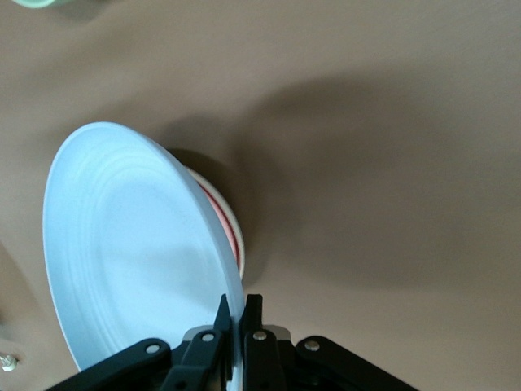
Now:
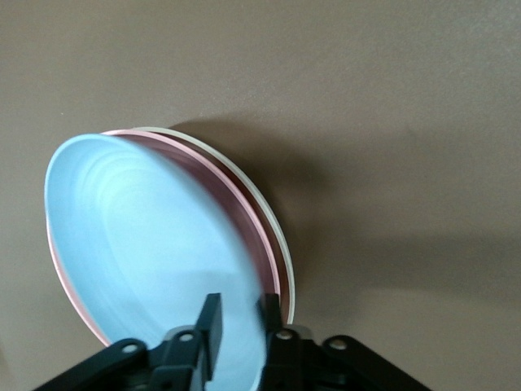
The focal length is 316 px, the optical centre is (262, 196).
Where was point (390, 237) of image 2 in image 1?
[296, 222]
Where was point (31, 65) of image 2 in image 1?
[59, 97]
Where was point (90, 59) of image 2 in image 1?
[106, 100]
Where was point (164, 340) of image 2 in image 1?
on the gripper
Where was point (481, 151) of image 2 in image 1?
[336, 181]
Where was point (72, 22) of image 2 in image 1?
[92, 74]
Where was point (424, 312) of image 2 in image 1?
[316, 262]
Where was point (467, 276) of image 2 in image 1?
[334, 243]
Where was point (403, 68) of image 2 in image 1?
[297, 134]
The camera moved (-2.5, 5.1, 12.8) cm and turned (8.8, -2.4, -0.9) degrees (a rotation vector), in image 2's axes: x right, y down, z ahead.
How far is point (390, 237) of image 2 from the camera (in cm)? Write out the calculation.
In image 1: (296, 222)
Lens distortion: small
Without the rotation = (296, 222) rotated by (-8.8, 2.4, 0.9) degrees = (310, 273)
Parallax in x = 310 − 390 = -80 px
Pixels from centre = 310 − 262 = 48 px
Depth = (focal length × move right − pixels from centre × move ahead) ÷ parallax = (316 × (-2.5) − 48 × 12.8) ÷ (-80) = (-790 − 614.4) ÷ (-80) = -1404.4 ÷ (-80) = 17.6 cm
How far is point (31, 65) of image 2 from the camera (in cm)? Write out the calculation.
In image 1: (59, 97)
Lens distortion: small
Without the rotation = (59, 97) rotated by (-8.8, 2.4, 0.9) degrees = (85, 147)
Parallax in y = 147 − 65 = 82 px
Pixels from centre = 147 − 196 = -49 px
Depth = (focal length × move down − pixels from centre × move ahead) ÷ parallax = (316 × 5.1 − (-49) × 12.8) ÷ 82 = (1611.6 − (-627.2)) ÷ 82 = 2238.8 ÷ 82 = 27.3 cm
